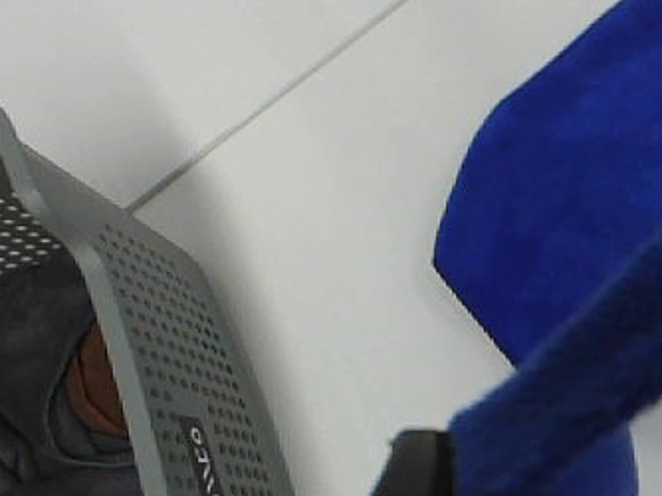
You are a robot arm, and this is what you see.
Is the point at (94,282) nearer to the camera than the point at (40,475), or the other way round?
The point at (94,282), I think.

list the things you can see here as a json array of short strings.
["grey basket with holes", "dark soft-looking material", "brown item", "blue fabric", "white surface"]

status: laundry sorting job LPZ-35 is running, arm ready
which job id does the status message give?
LPZ-35

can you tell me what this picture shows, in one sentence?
a grey plastic basket with holes in its side and dark, soft-looking stuff inside sits on a white surface, with bright blue fabric over on the right.

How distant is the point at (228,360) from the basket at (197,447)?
Just about 87mm.

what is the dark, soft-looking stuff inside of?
it's in the grey basket on the left.

